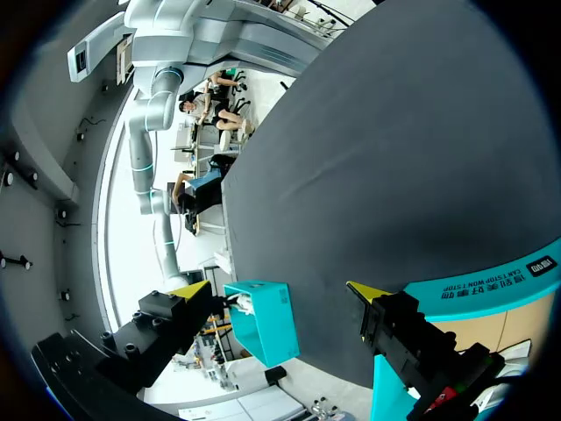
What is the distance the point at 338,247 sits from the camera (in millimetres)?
422

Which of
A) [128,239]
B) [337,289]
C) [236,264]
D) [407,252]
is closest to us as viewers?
[407,252]

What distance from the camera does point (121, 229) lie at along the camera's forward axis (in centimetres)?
234.5

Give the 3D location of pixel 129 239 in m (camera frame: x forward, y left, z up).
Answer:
(2.393, 2.567, -0.414)

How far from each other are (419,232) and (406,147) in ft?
0.51

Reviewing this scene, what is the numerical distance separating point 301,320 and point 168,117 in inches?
32.67

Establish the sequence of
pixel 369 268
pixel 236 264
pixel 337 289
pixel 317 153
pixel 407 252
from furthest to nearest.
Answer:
pixel 236 264, pixel 317 153, pixel 337 289, pixel 369 268, pixel 407 252

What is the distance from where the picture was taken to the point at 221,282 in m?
3.13

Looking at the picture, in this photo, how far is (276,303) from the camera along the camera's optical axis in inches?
22.40

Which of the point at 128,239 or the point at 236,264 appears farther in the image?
the point at 128,239

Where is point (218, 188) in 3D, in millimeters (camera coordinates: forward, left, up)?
(2363, 803, 356)

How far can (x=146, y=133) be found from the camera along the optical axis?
49.6 centimetres

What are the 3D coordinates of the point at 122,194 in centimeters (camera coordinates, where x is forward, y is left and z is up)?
(247.9, 287.4, 37.8)

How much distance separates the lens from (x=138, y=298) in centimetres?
220.7

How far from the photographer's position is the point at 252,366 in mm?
2215

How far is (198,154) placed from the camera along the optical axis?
306.8cm

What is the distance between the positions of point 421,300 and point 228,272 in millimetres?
2637

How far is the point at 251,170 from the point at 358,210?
1.897ft

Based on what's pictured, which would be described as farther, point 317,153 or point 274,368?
point 274,368

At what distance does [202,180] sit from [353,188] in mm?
2090

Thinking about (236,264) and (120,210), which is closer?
(236,264)

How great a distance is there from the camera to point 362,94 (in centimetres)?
32.4

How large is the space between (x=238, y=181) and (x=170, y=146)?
3218 mm
